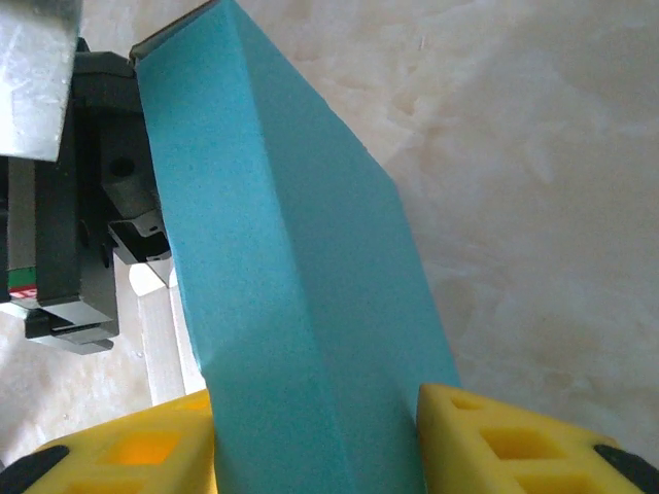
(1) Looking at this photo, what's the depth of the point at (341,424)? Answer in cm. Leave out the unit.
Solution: 6.5
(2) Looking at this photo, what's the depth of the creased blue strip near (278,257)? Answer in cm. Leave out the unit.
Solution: 6.9
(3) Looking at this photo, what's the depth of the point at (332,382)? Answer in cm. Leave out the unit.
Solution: 6.6
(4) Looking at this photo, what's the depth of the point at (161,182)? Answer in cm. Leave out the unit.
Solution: 7.8
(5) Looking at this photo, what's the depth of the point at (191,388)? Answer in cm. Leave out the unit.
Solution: 25.2
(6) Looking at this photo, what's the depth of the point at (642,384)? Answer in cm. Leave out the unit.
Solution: 14.1
